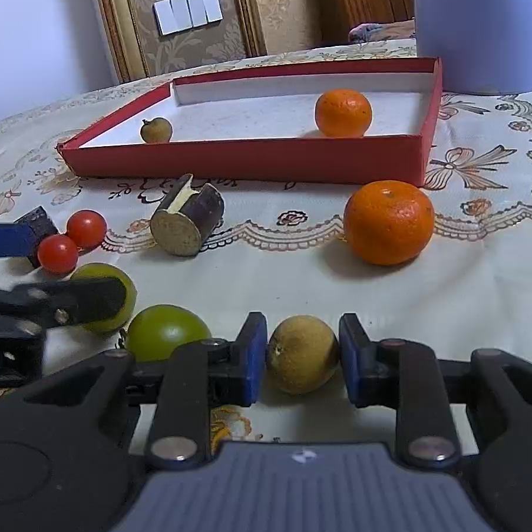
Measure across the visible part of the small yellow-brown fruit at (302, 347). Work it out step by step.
Actual size ≈ 2.6 cm
Opposite edges: (302, 314), (302, 395)
Size in the image = 395 - 314 = 81 px
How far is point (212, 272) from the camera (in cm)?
23.1
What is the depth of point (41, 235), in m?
0.256
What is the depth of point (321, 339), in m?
0.129
